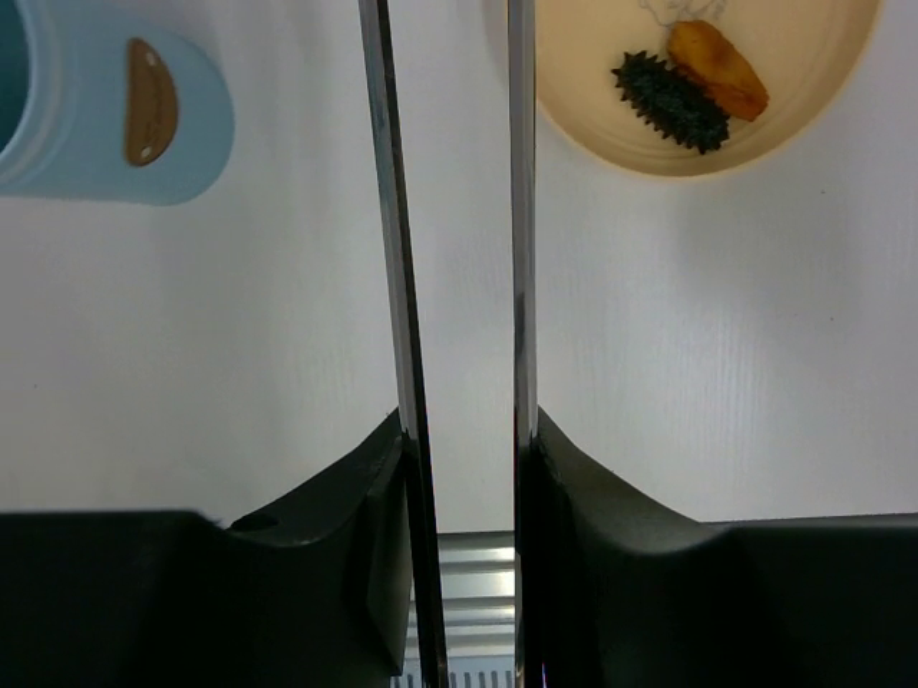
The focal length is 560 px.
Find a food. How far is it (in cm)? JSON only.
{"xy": [699, 49], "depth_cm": 30.4}
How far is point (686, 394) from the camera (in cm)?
36.7
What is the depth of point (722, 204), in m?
0.340
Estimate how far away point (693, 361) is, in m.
0.362
